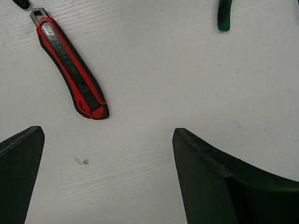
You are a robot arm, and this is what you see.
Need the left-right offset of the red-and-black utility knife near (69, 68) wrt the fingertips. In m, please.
0.055 meters left
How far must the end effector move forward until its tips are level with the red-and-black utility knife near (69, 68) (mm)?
approximately 160 millimeters
